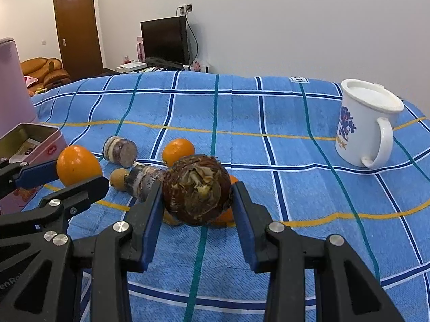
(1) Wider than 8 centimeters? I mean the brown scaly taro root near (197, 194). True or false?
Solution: false
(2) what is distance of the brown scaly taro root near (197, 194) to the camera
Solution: Measured from the camera, the brown scaly taro root near (197, 194) is 98 millimeters away.
